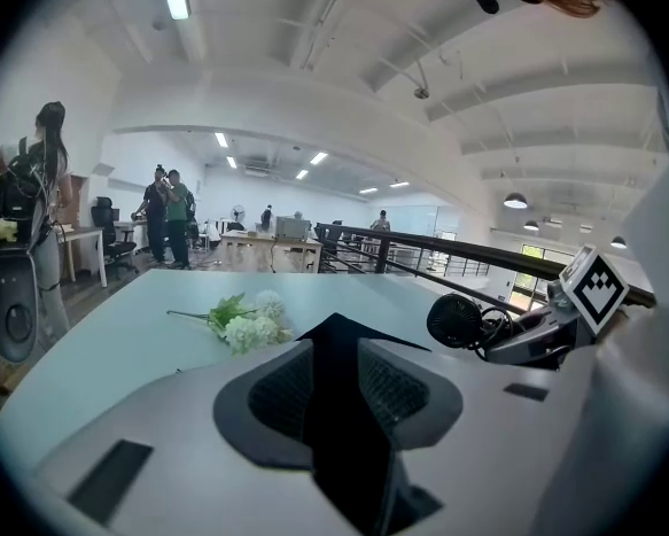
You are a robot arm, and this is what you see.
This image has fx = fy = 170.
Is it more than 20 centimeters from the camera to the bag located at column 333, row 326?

Yes.

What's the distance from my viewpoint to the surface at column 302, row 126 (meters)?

1.972 meters.

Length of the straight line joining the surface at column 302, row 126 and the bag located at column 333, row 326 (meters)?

2.688 meters.

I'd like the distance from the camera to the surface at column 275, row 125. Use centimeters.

183.9 centimeters.

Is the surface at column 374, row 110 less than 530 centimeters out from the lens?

Yes.

